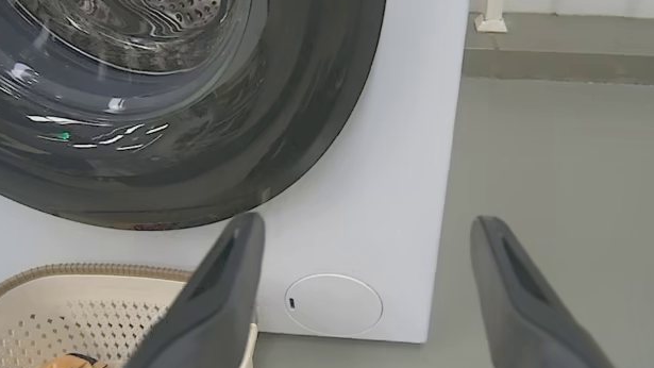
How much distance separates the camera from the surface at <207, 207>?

17.6 inches

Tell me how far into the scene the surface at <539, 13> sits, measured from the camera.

50.0 inches

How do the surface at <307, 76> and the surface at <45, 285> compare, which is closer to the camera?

The surface at <307, 76>

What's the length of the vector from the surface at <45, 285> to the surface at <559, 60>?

40.9 inches

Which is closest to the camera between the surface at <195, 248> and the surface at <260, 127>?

The surface at <260, 127>

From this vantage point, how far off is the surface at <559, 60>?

43.9 inches

